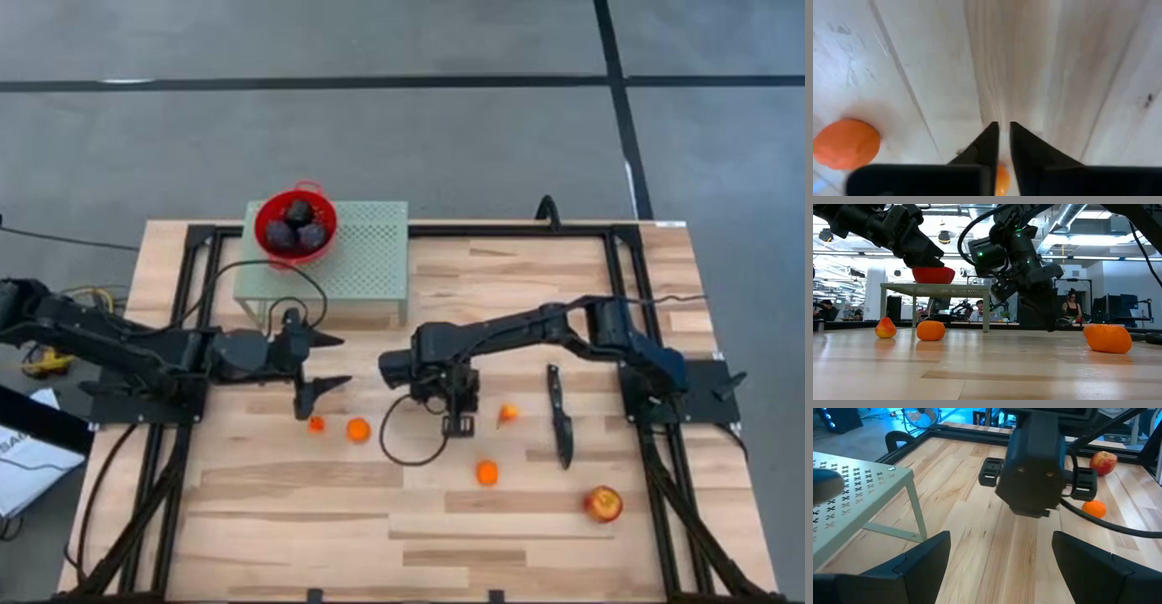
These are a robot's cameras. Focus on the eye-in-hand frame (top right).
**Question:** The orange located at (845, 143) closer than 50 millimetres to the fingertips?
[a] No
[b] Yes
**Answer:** a

